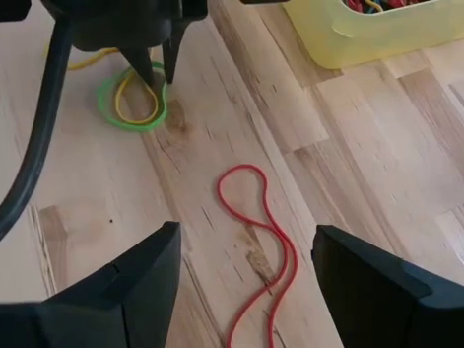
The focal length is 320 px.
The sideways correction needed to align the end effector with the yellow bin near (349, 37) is 3.3 inches right.
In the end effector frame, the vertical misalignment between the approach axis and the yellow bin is 2.8 inches up.
